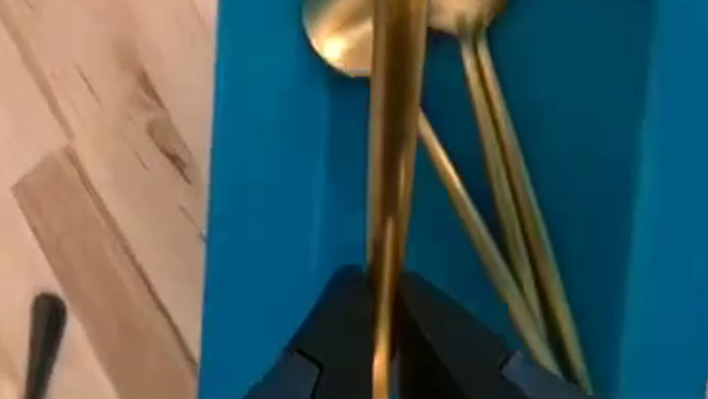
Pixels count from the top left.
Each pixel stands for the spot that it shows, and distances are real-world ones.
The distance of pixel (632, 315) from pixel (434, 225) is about 0.068 m.
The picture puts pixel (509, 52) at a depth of 0.208 m.
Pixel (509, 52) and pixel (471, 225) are 0.059 m apart.
